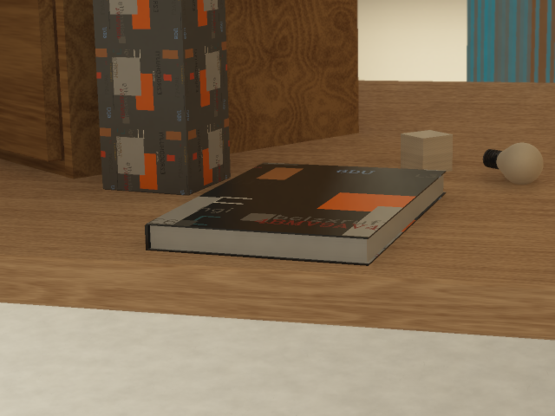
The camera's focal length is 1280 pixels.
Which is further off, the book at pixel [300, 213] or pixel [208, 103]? pixel [208, 103]
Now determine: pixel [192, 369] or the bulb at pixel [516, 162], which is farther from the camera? pixel [192, 369]
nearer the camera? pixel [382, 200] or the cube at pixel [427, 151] pixel [382, 200]
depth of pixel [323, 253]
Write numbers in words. seventy-two centimetres
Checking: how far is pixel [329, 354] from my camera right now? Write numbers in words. two hundred seventy centimetres
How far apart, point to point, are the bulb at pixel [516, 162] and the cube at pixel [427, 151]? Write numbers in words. eight centimetres
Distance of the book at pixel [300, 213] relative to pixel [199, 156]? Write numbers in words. seventeen centimetres
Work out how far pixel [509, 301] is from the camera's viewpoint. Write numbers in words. sixty-eight centimetres
